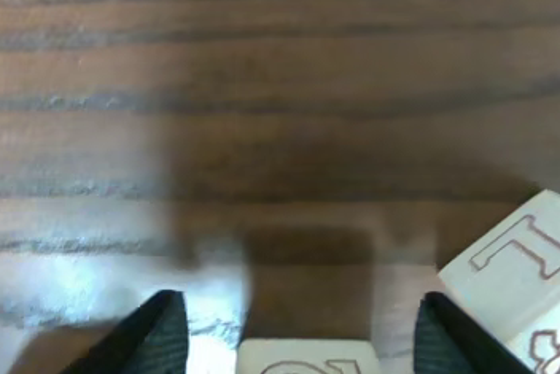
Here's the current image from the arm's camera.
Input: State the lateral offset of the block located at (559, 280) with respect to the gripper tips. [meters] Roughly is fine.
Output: 0.04 m right
